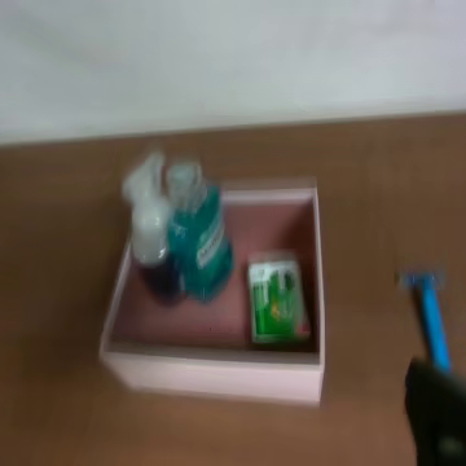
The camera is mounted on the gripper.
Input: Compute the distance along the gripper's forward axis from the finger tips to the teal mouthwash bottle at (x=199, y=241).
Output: That'd be 29.1 cm.
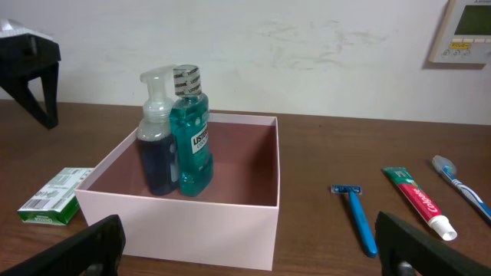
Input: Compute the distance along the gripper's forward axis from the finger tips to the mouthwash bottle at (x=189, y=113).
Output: That'd be 21.2 cm.
